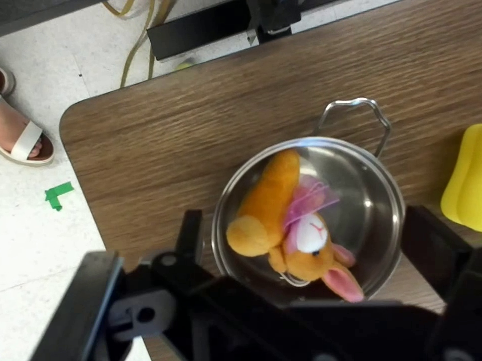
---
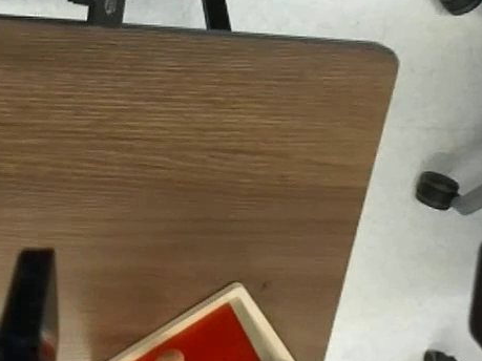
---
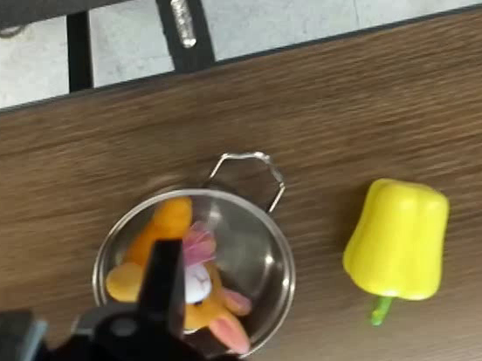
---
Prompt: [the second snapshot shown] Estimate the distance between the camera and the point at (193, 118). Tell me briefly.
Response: Close to 53.6 cm.

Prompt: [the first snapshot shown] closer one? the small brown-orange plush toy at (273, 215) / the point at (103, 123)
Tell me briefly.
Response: Going with the small brown-orange plush toy at (273, 215).

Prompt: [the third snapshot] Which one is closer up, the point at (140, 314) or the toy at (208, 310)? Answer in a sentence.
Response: The point at (140, 314) is nearer the lens.

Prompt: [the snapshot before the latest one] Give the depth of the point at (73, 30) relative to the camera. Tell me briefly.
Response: About 48.6 cm from the camera.

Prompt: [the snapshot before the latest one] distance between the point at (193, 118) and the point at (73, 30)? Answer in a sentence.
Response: I'd say 10.3 cm.

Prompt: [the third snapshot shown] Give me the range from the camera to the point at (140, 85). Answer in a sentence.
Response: Its depth is about 31.3 cm.

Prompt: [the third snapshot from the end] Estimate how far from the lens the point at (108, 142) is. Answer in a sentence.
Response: That's 20.1 cm.

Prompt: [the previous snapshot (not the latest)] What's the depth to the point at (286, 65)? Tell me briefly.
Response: Close to 54.3 cm.

